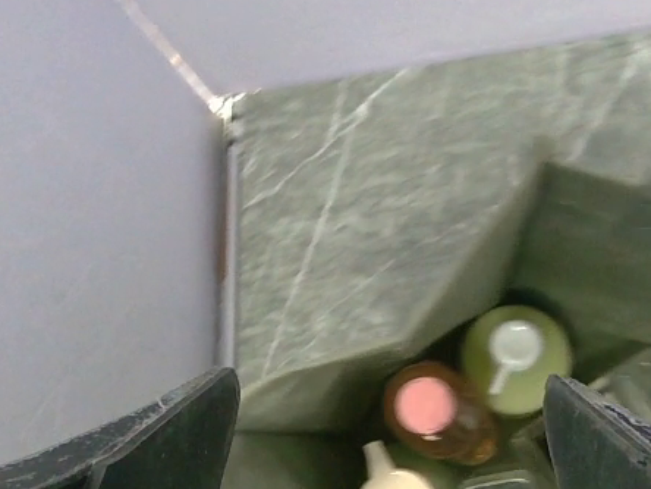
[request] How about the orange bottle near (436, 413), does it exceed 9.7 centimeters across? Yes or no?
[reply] No.
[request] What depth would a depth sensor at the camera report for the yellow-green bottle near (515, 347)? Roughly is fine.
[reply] 35 centimeters.
